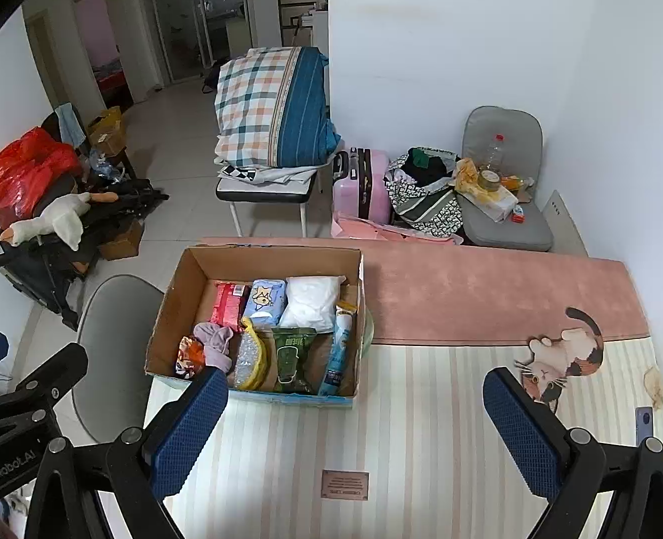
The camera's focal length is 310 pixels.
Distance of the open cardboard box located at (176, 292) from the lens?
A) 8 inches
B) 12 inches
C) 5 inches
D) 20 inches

D

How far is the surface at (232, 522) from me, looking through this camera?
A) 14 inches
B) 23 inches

A

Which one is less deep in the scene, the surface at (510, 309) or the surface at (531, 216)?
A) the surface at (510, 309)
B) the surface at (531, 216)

A

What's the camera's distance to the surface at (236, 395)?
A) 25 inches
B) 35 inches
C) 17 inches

C

